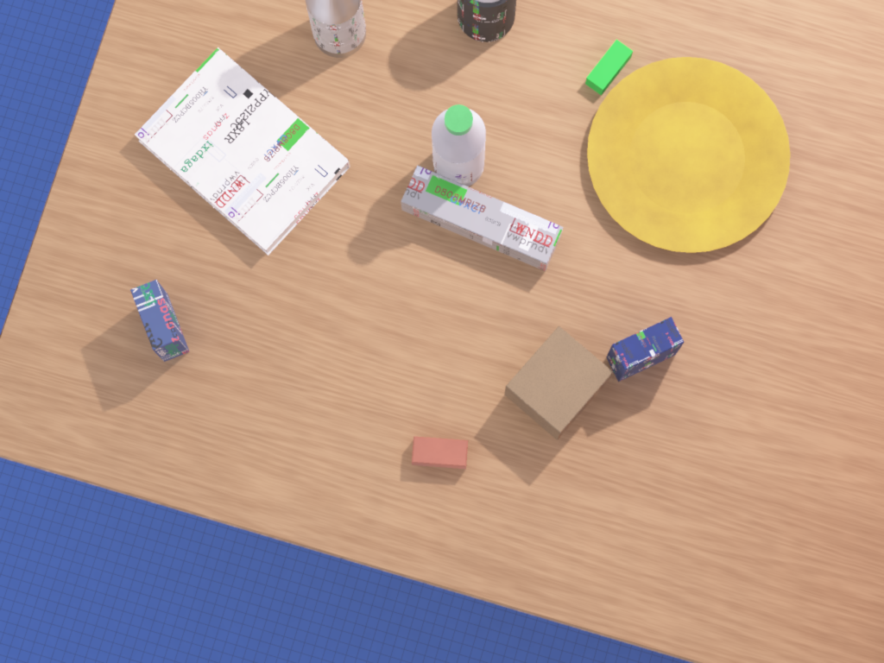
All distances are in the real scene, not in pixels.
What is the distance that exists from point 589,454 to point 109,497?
91.3 cm

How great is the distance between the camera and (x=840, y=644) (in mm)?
1983

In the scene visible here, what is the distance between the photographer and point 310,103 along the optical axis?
6.889 ft

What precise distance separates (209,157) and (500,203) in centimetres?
33.2

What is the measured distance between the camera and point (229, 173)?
2.058 metres

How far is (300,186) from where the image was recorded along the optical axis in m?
2.054

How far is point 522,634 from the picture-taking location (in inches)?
103.08

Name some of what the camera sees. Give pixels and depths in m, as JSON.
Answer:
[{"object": "block", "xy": [609, 67], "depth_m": 2.080}, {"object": "plate", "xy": [688, 154], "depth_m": 2.080}]

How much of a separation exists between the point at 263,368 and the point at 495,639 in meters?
0.751

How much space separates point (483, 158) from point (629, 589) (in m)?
0.500

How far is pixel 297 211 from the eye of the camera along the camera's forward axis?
204.9cm

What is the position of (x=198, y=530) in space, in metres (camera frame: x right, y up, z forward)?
(-0.352, -0.288, 2.650)

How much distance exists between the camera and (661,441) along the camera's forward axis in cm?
202.5

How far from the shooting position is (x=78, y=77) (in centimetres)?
277.6

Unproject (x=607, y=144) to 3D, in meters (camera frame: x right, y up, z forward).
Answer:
(0.187, 0.212, 2.074)
